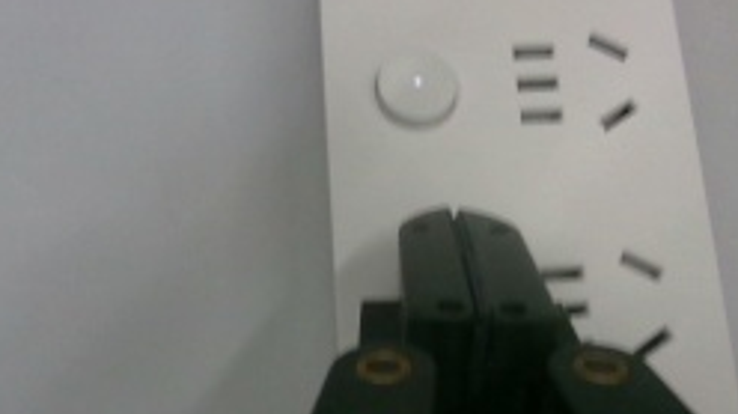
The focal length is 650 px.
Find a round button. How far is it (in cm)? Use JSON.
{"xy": [418, 87], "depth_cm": 11.6}
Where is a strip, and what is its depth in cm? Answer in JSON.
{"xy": [522, 162], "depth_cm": 11.5}
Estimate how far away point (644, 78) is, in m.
0.120
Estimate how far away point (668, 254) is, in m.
0.113
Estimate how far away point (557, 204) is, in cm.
11.4
